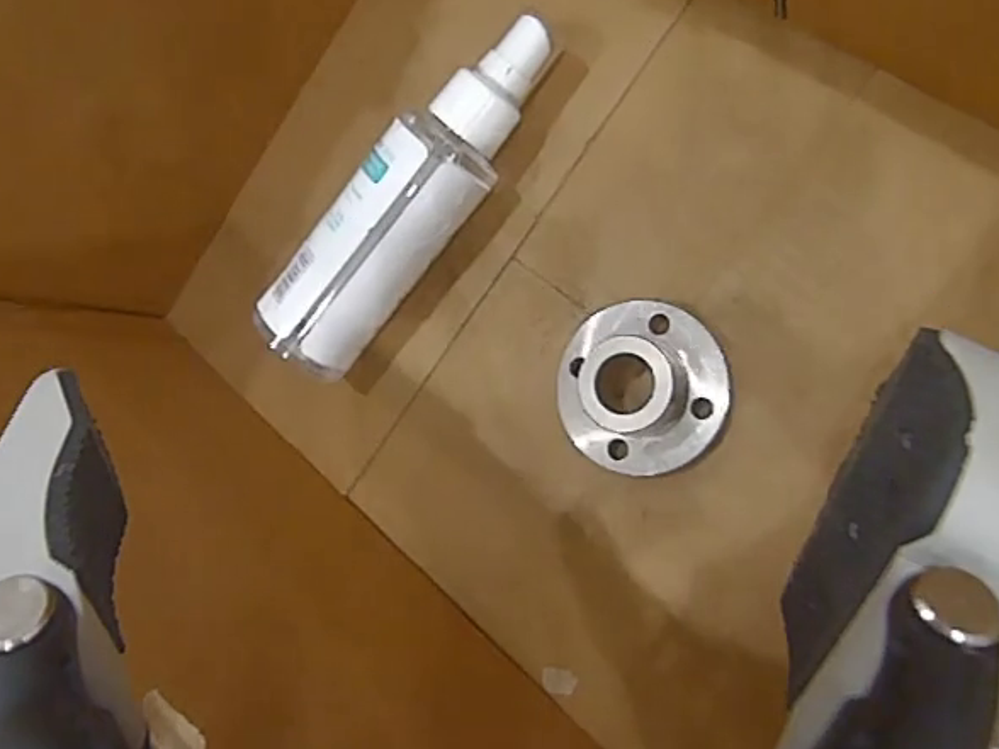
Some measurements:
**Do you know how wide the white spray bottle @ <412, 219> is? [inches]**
1.5 inches

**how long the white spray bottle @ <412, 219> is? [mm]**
138 millimetres

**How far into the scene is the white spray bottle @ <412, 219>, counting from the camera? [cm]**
26.1 centimetres

